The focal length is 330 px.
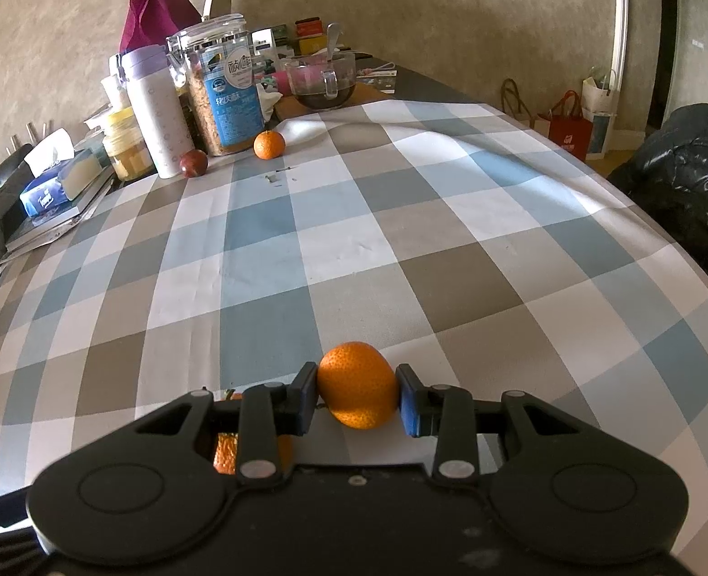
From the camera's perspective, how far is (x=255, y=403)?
80mm

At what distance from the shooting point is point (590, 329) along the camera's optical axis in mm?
171

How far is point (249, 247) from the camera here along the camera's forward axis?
260 mm

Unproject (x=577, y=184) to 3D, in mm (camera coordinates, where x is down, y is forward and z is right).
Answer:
(-107, 280, 228)

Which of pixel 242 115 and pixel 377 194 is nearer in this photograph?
pixel 377 194

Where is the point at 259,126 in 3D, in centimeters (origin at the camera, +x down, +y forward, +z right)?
(-21.7, 40.7, -12.8)

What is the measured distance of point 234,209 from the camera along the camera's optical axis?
0.999ft

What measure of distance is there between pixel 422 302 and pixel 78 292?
0.323 metres

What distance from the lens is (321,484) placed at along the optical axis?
52 millimetres

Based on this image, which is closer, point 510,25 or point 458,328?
point 458,328

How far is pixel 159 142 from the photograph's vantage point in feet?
1.172

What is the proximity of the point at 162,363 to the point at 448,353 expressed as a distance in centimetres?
17.6

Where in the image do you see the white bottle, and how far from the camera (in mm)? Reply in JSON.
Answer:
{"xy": [155, 114], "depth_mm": 331}

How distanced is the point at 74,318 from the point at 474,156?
0.425 meters

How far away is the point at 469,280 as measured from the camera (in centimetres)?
21.0

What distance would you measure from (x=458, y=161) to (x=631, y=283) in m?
0.206

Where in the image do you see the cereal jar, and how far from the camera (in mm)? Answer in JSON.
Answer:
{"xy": [224, 91], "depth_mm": 341}

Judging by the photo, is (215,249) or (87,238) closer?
(215,249)

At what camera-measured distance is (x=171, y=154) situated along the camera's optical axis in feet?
1.224

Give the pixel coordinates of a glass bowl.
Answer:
(323,81)
